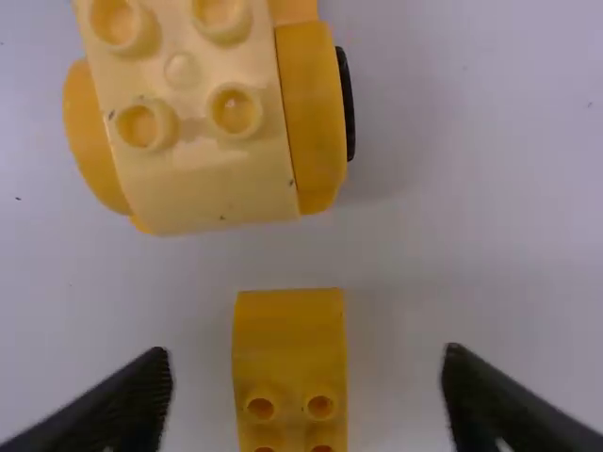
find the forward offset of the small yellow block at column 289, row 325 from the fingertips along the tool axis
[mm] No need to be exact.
Approx. 8 millimeters.
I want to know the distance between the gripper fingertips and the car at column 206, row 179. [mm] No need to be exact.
Approx. 56 millimeters.
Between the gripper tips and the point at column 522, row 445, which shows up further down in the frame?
The point at column 522, row 445.
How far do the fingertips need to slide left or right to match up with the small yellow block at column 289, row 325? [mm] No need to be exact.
Left: 4 millimeters.
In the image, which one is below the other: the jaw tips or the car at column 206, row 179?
The jaw tips.
